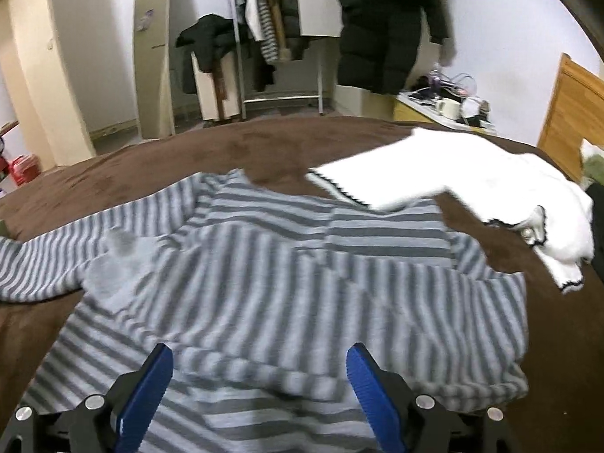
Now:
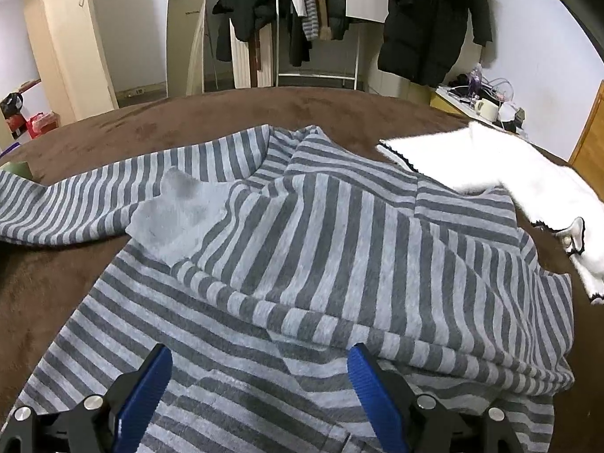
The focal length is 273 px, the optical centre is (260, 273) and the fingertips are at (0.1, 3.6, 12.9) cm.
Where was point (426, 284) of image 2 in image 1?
[313, 316]
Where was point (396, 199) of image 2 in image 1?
[306, 231]
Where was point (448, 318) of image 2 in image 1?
[331, 348]
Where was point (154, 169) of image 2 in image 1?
[106, 225]
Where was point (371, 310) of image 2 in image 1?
[253, 345]
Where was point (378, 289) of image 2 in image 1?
[264, 325]
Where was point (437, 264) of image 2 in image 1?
[326, 296]
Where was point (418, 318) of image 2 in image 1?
[296, 351]
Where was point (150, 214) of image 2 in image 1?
[98, 270]
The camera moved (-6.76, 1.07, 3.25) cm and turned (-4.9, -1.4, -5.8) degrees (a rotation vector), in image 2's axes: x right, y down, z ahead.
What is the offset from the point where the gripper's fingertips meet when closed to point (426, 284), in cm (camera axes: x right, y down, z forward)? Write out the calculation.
Match in image 1: (313, 316)
Lens distortion: too large to triangulate
Depth ≈ 14.9 cm
Right of the camera ≈ 10.5 cm
Down from the camera ≈ 0.7 cm
Offset = (right, down, depth) - fingertips = (10.5, 0.7, 14.9) - (0.1, 3.6, 12.9) = (10.4, -2.9, 2.0) cm
Would closing now pinch that exact spot? no
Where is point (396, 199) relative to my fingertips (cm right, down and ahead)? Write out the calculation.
Match in image 1: (306, 231)
Lens distortion: too large to triangulate
Depth ≈ 22.1 cm
Right of the camera ≈ 12.4 cm
Down from the camera ≈ -6.8 cm
Offset = (right, down, depth) - fingertips = (12.4, -6.8, 22.1) - (0.1, 3.6, 12.9) = (12.3, -10.4, 9.2) cm
Would closing now pinch that exact spot? no
